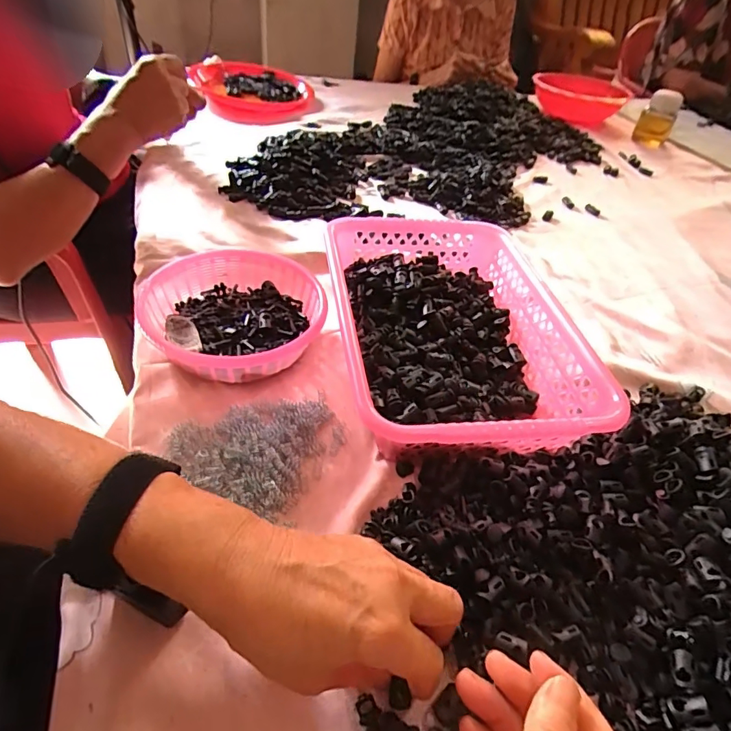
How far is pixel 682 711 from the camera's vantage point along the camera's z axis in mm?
264

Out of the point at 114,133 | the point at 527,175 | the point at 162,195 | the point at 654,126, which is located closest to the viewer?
the point at 114,133

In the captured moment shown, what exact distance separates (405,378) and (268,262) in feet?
0.69

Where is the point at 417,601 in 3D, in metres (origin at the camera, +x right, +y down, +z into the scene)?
(0.027, 0.124, 0.244)

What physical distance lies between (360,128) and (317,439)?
75.2 cm

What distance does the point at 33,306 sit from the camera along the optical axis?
684mm

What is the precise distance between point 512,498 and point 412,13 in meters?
1.44

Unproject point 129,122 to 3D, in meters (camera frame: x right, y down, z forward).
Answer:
(-0.280, -0.288, 0.552)

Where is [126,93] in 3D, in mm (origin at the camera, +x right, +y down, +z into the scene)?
(-278, -316, 541)

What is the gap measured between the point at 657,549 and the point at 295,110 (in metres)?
0.95

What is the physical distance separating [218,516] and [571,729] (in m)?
0.19

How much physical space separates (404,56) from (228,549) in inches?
59.91

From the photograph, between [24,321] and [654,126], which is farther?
[654,126]

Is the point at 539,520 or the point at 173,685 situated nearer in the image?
the point at 173,685

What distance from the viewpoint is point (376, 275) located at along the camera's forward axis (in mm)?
491

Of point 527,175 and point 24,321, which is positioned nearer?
point 24,321

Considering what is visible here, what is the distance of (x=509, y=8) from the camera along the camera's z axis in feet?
4.45

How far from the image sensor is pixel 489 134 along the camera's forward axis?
920 millimetres

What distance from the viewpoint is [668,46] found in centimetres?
147.8

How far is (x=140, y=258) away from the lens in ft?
1.79

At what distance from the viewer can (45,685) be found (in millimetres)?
304

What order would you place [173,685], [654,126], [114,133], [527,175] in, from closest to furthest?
1. [173,685]
2. [114,133]
3. [527,175]
4. [654,126]

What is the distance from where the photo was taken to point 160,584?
0.22 metres
